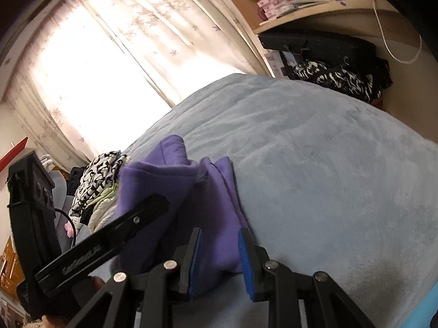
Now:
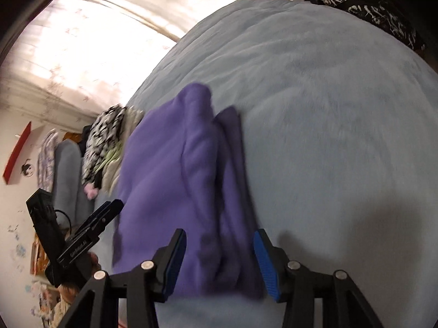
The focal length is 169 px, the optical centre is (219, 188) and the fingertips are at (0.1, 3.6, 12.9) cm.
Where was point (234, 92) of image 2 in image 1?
[227, 149]
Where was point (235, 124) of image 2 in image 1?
[228, 167]
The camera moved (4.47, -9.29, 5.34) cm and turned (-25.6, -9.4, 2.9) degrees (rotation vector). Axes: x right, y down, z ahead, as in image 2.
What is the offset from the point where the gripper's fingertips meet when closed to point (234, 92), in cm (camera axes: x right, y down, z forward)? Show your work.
Match in image 1: (227, 149)
Lens distortion: too large to triangulate
Depth ≈ 25.8 cm
Right of the camera ≈ 2.5 cm
Down from the camera ≈ -16.7 cm
From the fingertips = (right, down, depth) − fingertips = (2.5, -16.7, 25.8) − (0.1, 3.6, 12.9) = (2.4, -20.3, 12.9) cm
Between the fingers? no
